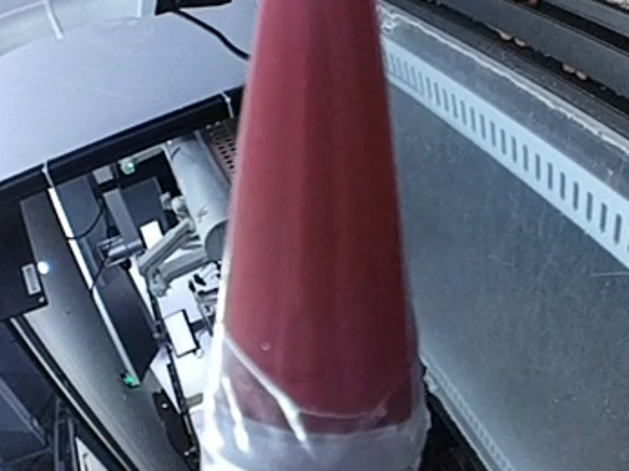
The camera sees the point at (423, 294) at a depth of 0.628 metres.
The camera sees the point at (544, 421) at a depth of 0.447 metres.
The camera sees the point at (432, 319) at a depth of 0.630 metres.
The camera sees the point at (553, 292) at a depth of 0.365 metres.
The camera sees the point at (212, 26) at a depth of 0.774 metres.
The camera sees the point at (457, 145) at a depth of 0.415 metres.
